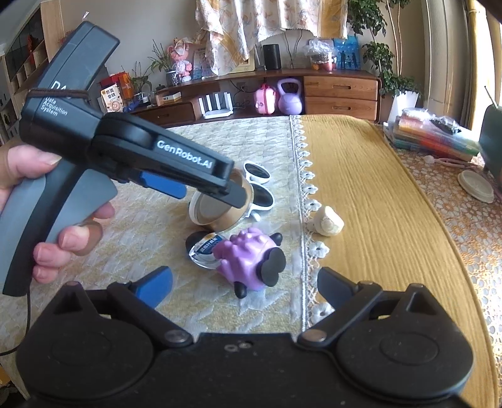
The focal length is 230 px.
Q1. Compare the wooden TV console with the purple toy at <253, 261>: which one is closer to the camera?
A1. The purple toy is the nearer one.

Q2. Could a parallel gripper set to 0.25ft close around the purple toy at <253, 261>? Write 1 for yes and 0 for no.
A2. 1

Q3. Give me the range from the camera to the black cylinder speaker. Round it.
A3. Close to 5ft.

